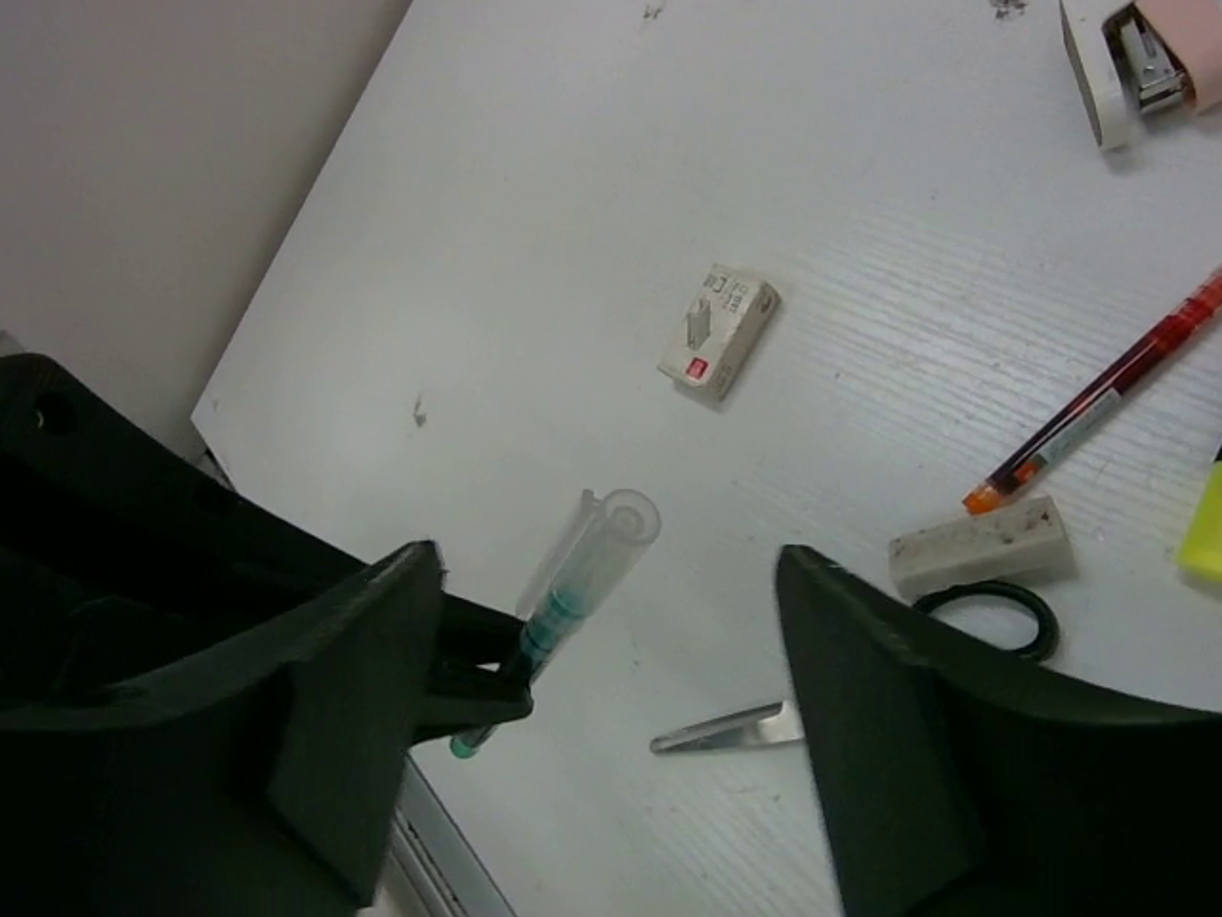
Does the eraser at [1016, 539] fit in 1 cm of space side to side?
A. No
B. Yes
A
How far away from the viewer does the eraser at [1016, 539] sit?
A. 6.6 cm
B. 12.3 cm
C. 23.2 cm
C
